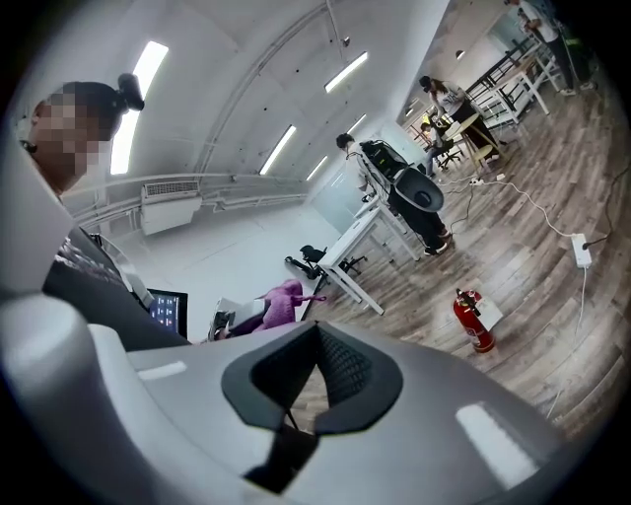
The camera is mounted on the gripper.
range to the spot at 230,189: 3.152 m
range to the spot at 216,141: 1.870 m
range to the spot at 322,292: 3.304 m
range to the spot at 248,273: 2.614 m
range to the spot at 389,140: 4.678 m
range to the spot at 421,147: 4.354 m
